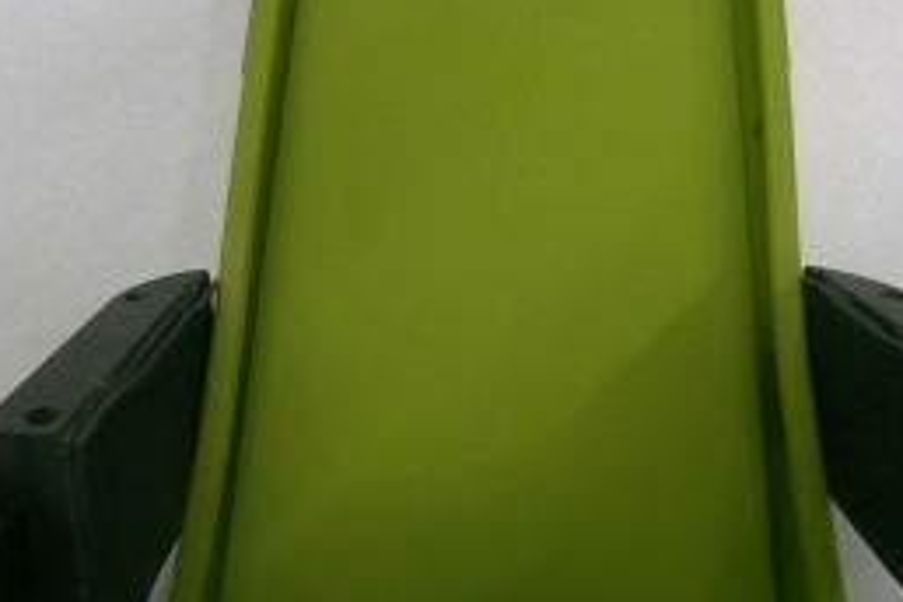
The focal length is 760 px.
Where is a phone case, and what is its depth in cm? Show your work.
Pixel: (509, 498)
Edges: (222, 269), (796, 269)
Size in the image = 796 - 222 = 574 px
Real size ~ 6.6 cm
Depth = focal length * real size / size in the image = 760 * 6.6 / 574 = 8.7 cm
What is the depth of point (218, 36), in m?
0.120
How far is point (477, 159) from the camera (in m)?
0.095
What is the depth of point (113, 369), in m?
0.069
